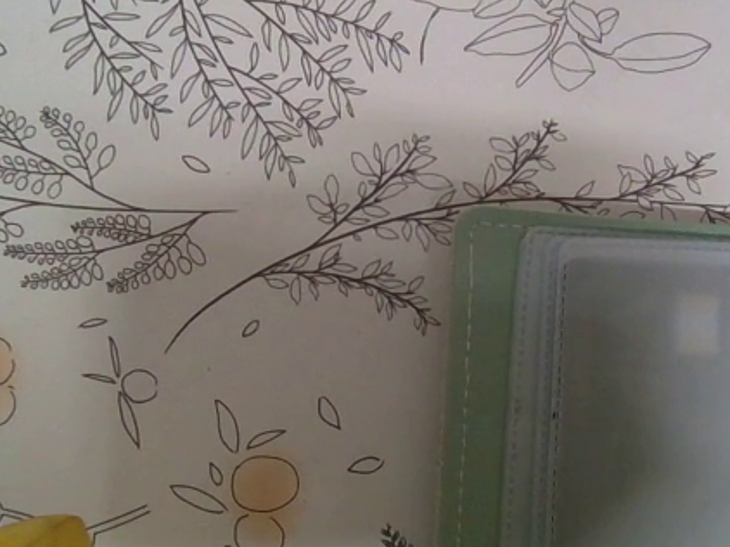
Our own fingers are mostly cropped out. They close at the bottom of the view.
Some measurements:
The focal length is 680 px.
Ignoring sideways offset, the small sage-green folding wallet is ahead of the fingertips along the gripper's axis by 41 millimeters.
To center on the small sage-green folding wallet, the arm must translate right.
